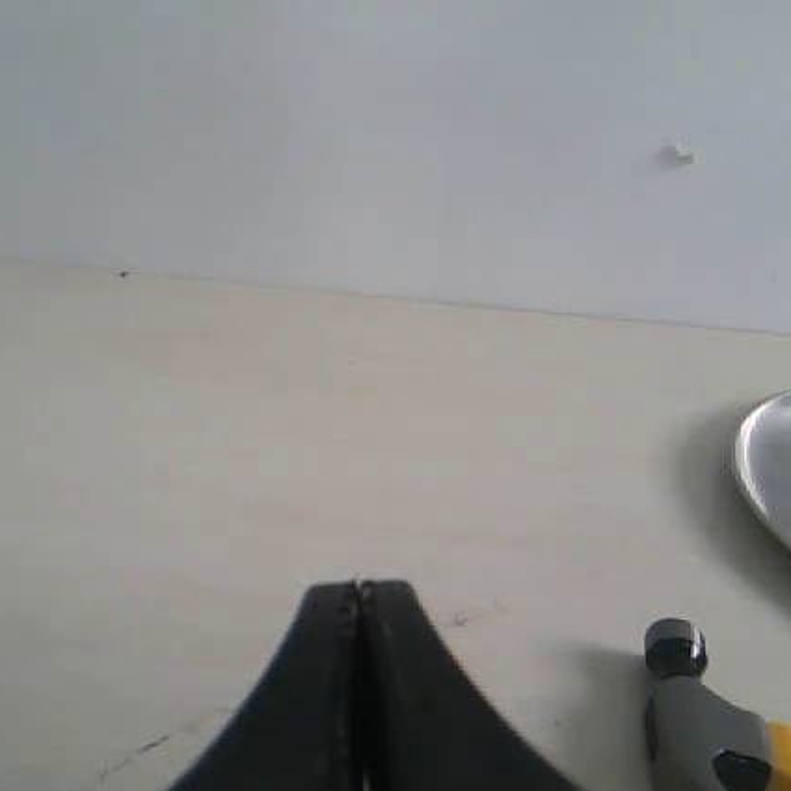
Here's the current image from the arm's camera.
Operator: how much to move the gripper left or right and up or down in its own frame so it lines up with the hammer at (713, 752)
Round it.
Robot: 12 cm right / 15 cm down
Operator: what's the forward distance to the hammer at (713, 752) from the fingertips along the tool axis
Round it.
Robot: approx. 15 cm
